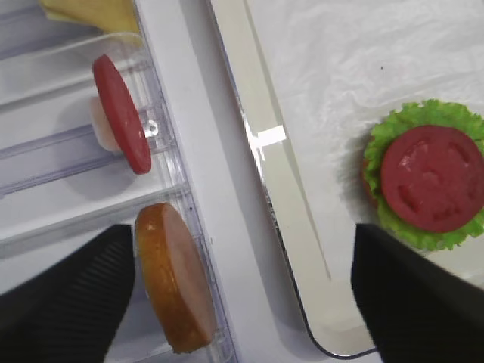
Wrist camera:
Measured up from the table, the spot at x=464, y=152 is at 1.2in.
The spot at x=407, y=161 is 1.3in above the table.
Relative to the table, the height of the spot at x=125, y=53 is 0.0in.
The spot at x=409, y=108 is 1.0in above the table.
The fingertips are 7.2in off the table.
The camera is 12.1in above the table.
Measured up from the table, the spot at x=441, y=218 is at 1.2in.
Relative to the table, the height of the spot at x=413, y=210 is 1.3in.
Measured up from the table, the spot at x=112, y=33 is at 1.5in.
